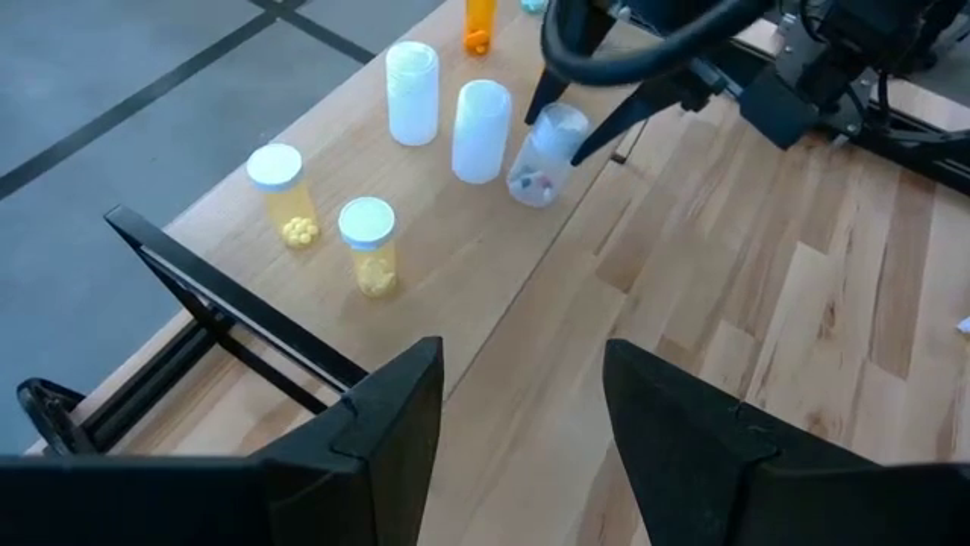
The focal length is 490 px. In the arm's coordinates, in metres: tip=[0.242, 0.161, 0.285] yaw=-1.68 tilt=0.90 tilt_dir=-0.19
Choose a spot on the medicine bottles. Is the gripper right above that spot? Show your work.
Medicine bottles: at (367, 244)
Where the gripper would land: (462, 511)
Gap right in the picture ~ -0.057 m
Gap up in the picture ~ 0.092 m
Picture right, in the arm's axes = (cos(yaw), sin(yaw)) = (cos(-1.68), sin(-1.68)) = (-0.109, -0.994)
Picture up, in the arm's axes = (-sin(yaw), cos(yaw)) = (0.994, -0.109)
Move = gap right * picture right + gap up * picture up = -0.057 * (-0.109, -0.994) + 0.092 * (0.994, -0.109) = (0.098, 0.047) m
New position = tip + move = (0.242, 0.161) + (0.098, 0.047) = (0.340, 0.208) m
Distance to move = sqrt(0.098**2 + 0.047**2) = 0.109 m
Lined up (within 0.02 m)? 0.109 >= 0.02, so no
